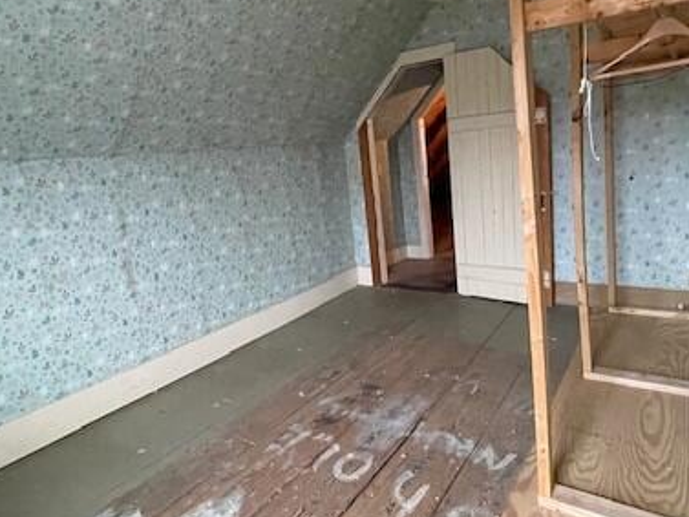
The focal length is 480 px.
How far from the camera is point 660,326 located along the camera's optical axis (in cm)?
290

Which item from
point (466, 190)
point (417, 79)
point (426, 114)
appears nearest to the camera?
point (466, 190)

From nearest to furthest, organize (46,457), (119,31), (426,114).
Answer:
(119,31)
(46,457)
(426,114)

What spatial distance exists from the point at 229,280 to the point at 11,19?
196 centimetres

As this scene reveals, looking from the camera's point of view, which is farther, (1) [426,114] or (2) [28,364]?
(1) [426,114]

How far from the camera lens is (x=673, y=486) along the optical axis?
171 centimetres

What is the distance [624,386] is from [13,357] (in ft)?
9.47

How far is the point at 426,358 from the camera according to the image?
9.49 feet

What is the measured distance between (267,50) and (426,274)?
270 centimetres

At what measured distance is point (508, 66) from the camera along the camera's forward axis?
3.26 metres

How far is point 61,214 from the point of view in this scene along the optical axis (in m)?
2.48

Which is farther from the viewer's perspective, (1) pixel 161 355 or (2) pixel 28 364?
(1) pixel 161 355

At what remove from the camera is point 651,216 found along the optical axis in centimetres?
310

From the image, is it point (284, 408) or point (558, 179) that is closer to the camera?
point (284, 408)

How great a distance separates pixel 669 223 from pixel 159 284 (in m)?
3.27

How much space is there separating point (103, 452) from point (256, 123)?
209cm

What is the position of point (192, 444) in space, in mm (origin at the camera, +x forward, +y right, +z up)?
(2353, -683, -832)

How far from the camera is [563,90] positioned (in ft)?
10.5

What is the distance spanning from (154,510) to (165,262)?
1.41m

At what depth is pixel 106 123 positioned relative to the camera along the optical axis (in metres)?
2.43

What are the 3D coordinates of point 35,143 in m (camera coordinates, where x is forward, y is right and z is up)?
(2.27, -1.43, 0.55)

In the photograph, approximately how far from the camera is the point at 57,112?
2195mm

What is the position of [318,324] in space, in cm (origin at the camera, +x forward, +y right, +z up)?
(369, -18, -47)
